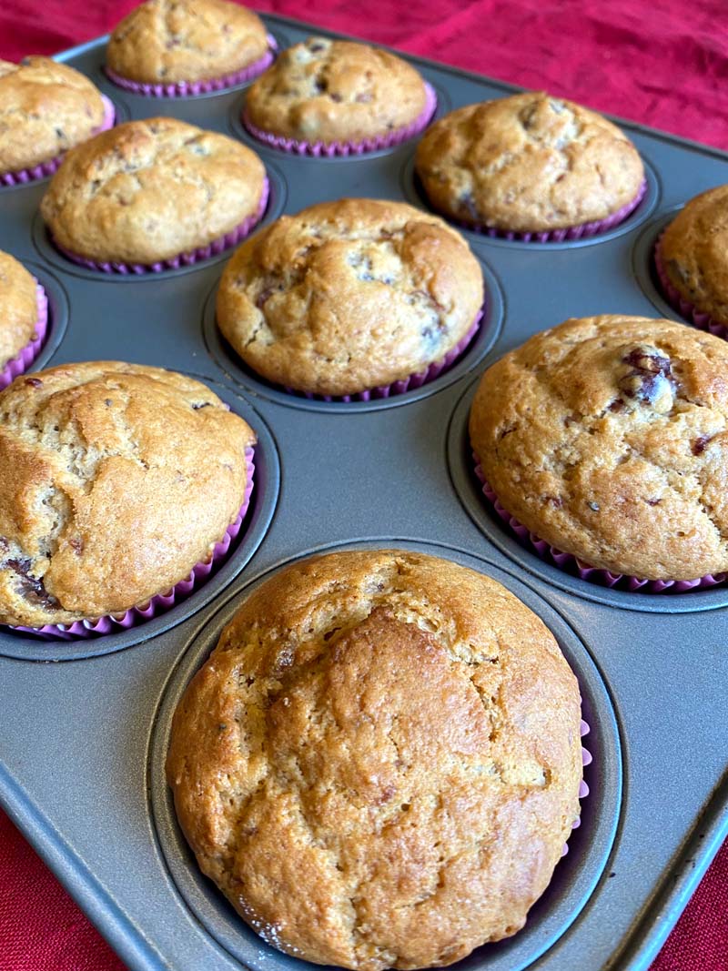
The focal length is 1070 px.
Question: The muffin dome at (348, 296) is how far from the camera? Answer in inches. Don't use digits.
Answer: ten inches

